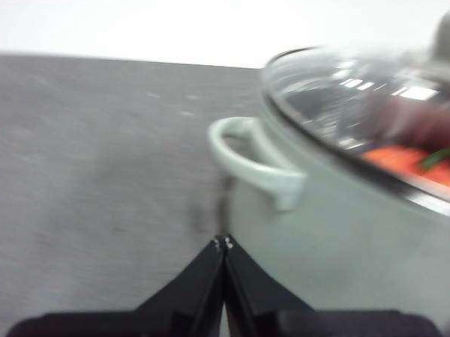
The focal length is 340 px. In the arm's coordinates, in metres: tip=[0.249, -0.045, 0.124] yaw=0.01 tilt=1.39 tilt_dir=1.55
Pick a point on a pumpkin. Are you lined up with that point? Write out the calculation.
Pumpkin: at (416, 159)
Spot straight below the gripper: below the picture
Offset right in the picture ≈ 0.183 m
Offset up in the picture ≈ 0.174 m
Picture right, in the arm's axes = (cos(yaw), sin(yaw)) = (cos(0.01), sin(0.01)) = (1.000, 0.010)
Picture up, in the arm's axes = (-sin(yaw), cos(yaw)) = (-0.010, 1.000)
Move = offset right * picture right + offset up * picture up = 0.183 * (1.000, 0.010) + 0.174 * (-0.010, 1.000) = (0.181, 0.176) m
Goal = tip + move = (0.249, -0.045) + (0.181, 0.176) = (0.430, 0.131) m
Length of the move = sqrt(0.181^2 + 0.176^2) = 0.252 m
Lined up (within 0.02 m)? 0.252 >= 0.02, so no
